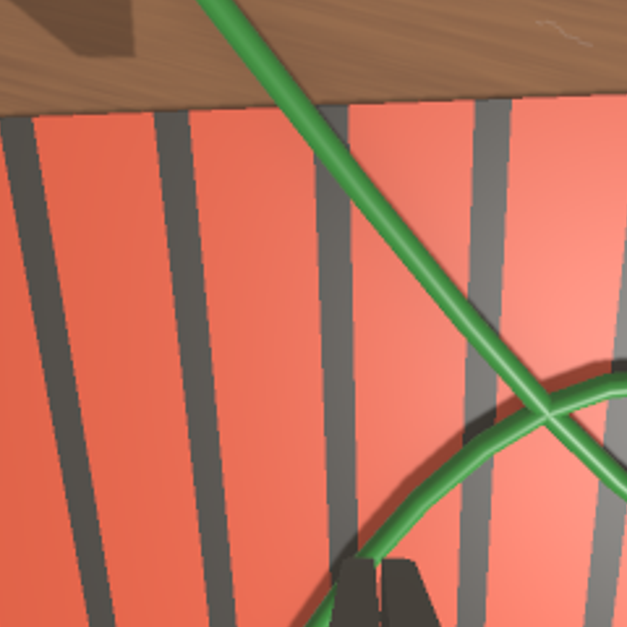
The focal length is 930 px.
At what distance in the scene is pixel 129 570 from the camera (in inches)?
10.04

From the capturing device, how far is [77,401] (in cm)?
23.1

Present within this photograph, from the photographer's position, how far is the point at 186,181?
0.205 meters

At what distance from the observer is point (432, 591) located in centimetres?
25.6

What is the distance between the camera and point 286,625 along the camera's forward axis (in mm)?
262

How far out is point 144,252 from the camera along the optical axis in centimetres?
21.3

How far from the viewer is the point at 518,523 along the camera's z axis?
0.245 m

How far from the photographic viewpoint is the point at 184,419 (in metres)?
0.233

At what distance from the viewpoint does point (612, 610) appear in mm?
257
